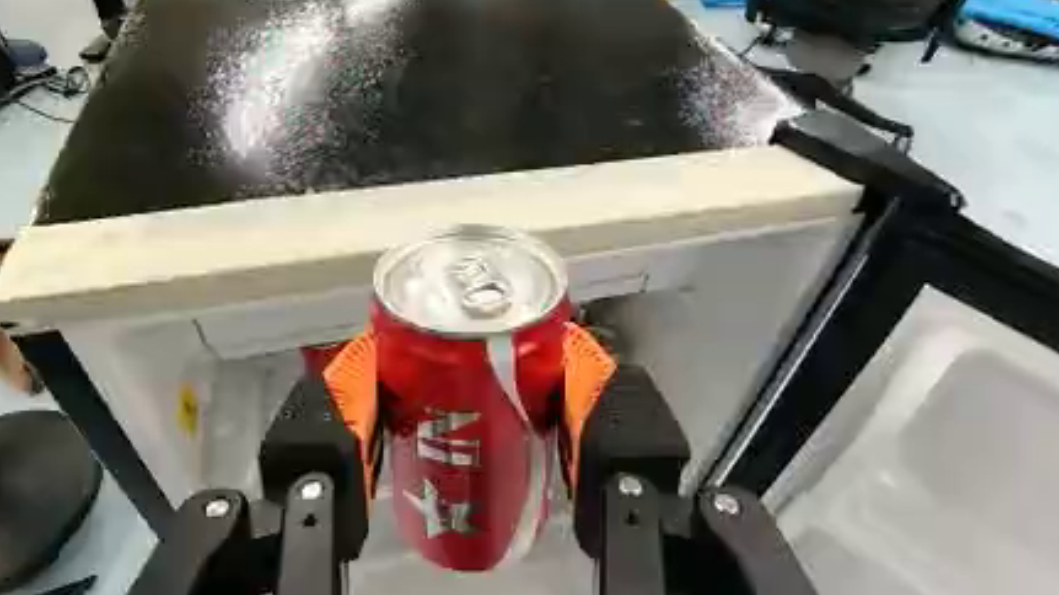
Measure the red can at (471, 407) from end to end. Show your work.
True size ≈ 11.3 cm
Opposite edges: (471, 227), (471, 569)
Size in pixels = 569 − 227 = 342 px
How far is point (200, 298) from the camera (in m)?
0.261
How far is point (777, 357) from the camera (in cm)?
41.5
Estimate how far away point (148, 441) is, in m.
0.329
